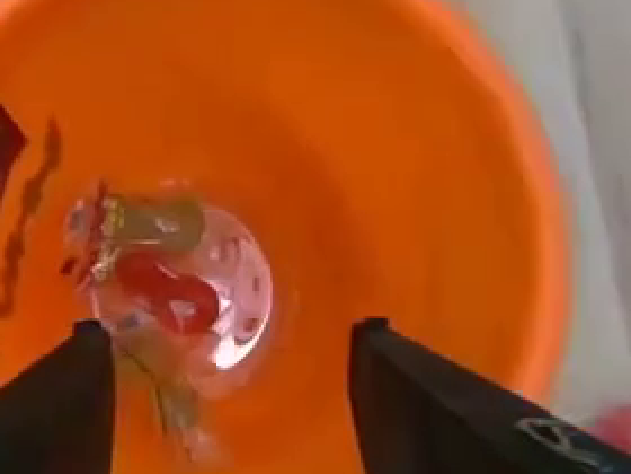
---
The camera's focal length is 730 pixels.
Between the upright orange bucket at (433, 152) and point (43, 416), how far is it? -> Point (43, 416) and the upright orange bucket at (433, 152) are 0.167 m apart.
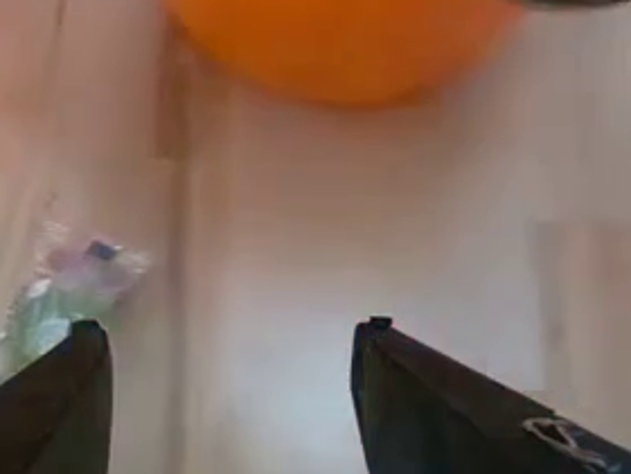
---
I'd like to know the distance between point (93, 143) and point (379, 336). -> distance from point (93, 143) to point (379, 336) is roughly 0.141 m
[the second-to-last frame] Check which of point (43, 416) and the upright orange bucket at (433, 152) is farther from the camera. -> Looking at point (43, 416) and the upright orange bucket at (433, 152), the one further back is the upright orange bucket at (433, 152).
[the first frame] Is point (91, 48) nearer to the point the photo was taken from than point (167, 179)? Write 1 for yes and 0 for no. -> 1
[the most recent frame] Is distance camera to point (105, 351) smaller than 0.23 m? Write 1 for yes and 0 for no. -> 1
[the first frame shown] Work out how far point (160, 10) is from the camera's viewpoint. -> Point (160, 10) lies at roughly 0.206 m from the camera.
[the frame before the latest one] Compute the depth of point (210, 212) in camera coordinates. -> By my estimate, point (210, 212) is 0.293 m from the camera.
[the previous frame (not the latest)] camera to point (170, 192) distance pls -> The camera's distance to point (170, 192) comes out to 0.288 m.
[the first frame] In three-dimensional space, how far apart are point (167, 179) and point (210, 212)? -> The estimated distance from point (210, 212) to point (167, 179) is 0.022 m.
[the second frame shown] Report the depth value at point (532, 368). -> From the lens, point (532, 368) is about 0.214 m away.
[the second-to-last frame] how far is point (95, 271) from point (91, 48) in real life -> As the crow flies, point (91, 48) to point (95, 271) is 0.103 m.
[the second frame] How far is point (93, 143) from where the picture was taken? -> Point (93, 143) is at a depth of 0.216 m.
